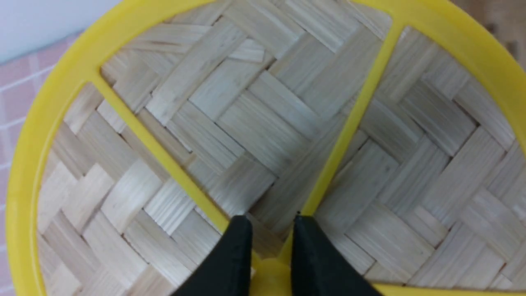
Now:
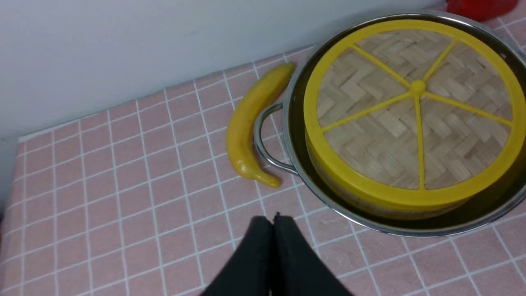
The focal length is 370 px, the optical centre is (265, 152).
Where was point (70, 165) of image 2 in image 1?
out of view
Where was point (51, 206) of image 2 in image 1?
out of view
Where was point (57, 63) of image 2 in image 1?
out of view
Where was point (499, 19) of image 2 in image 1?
out of view
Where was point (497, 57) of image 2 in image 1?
out of view
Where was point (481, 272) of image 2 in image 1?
out of view
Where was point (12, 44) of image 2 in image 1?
out of view
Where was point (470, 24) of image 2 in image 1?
out of view
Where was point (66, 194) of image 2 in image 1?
out of view
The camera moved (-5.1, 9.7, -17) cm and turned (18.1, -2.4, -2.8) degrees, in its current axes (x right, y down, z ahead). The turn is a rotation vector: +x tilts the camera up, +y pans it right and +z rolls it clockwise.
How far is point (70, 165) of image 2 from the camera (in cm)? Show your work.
In image 1: out of view, so can't triangulate
Depth ≈ 57.3 cm
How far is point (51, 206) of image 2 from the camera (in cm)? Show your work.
In image 1: out of view, so can't triangulate
Depth ≈ 55.2 cm
